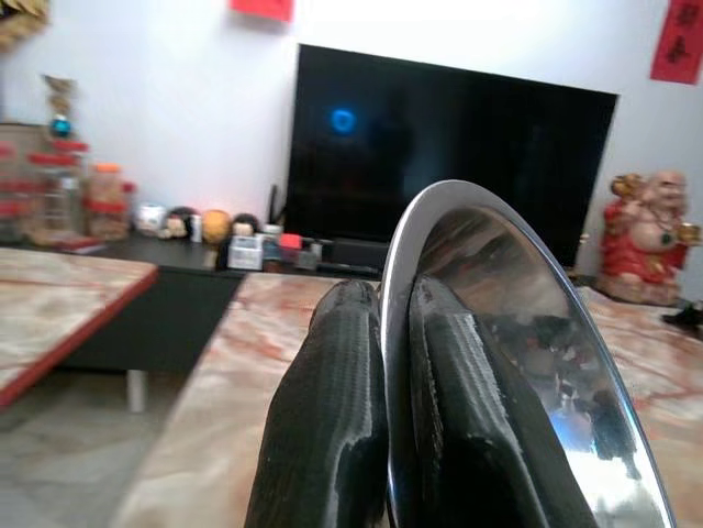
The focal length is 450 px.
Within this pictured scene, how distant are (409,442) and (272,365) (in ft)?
1.373

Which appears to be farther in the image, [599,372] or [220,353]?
[220,353]

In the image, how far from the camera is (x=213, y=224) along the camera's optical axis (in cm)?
147.3

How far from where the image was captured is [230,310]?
1.971ft

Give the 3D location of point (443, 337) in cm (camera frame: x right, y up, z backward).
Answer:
(1.4, -1.2, -7.1)

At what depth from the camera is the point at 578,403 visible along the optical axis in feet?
0.648

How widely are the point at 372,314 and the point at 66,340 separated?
1.682ft

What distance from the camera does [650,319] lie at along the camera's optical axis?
800 mm

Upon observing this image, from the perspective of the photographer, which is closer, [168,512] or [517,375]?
[517,375]

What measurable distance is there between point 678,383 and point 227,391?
0.531 m

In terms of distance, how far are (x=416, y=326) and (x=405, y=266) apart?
0.068ft

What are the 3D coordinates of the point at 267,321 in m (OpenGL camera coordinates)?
(-0.114, -0.077, -0.581)

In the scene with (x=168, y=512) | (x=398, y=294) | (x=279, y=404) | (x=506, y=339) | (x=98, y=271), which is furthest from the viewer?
(x=98, y=271)

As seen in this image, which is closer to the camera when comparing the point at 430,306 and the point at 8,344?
the point at 430,306

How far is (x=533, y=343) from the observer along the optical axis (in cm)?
19.9

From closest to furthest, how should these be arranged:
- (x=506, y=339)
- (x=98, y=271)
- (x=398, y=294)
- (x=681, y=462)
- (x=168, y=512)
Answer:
(x=398, y=294)
(x=506, y=339)
(x=168, y=512)
(x=681, y=462)
(x=98, y=271)

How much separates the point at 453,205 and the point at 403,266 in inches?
1.87

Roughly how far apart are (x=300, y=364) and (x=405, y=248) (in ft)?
0.137

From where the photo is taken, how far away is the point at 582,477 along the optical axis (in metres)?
0.185

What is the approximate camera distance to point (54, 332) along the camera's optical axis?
1.585 ft

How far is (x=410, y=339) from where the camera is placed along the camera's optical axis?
0.082 m

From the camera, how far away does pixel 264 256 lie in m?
1.261

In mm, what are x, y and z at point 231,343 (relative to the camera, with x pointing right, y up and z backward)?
(-142, -93, -508)
